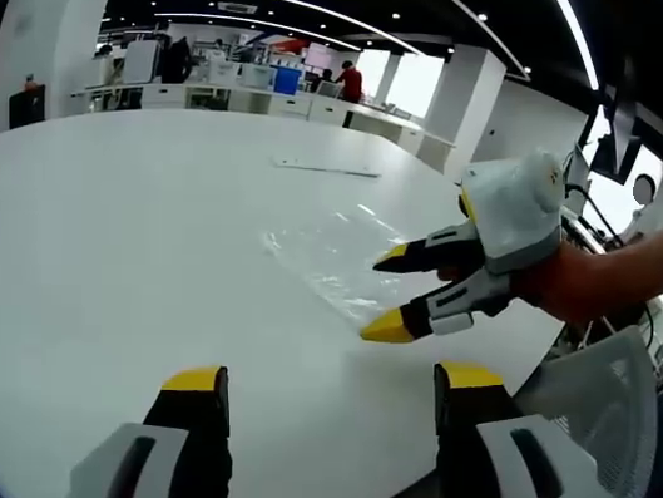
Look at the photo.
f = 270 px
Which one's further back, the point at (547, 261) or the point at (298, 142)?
point at (298, 142)
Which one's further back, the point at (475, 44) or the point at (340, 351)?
point at (475, 44)
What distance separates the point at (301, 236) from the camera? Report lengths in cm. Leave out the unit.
36.2
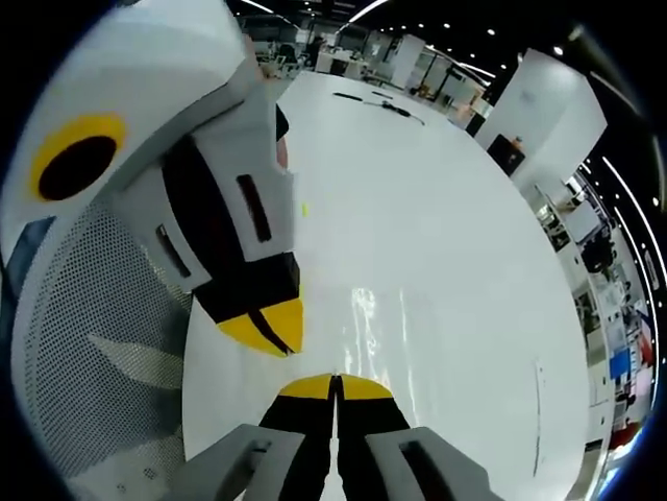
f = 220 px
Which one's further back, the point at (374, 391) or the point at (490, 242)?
point at (490, 242)
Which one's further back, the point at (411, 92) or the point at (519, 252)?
point at (411, 92)
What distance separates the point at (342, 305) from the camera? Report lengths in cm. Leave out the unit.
24.1
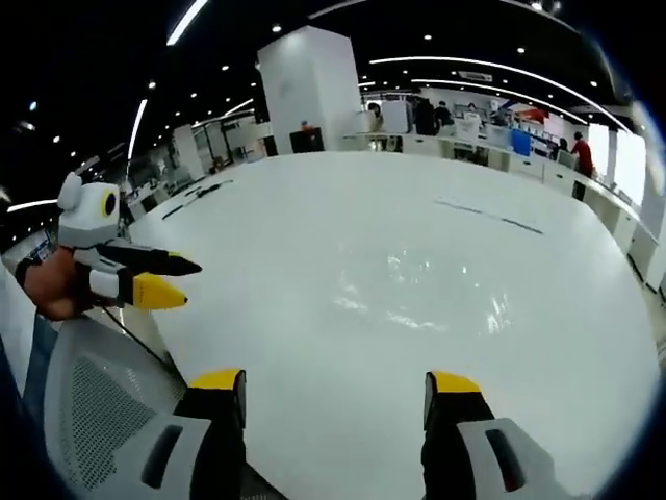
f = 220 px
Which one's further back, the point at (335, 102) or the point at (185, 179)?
point at (185, 179)
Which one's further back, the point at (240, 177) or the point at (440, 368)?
point at (240, 177)
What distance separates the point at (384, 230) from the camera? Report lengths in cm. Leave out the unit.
39.1
